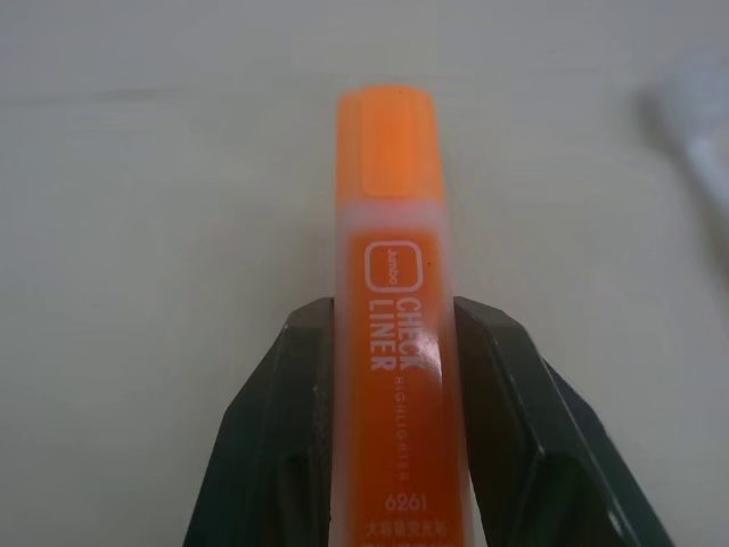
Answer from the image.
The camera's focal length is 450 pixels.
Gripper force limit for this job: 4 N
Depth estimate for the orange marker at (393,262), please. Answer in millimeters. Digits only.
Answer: 87
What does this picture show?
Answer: An orange highlighter is held between two dark gripper fingers above a pale surface.
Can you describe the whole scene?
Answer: Two dark gripper fingers come in from the bottom and hold an orange highlighter with white printing on its body. Behind it is a plain, pale surface that looks out of focus. A blurry white object with a rounded end and a thin stem is partly visible at the right edge.
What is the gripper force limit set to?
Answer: The gripper force limit is 4 N.
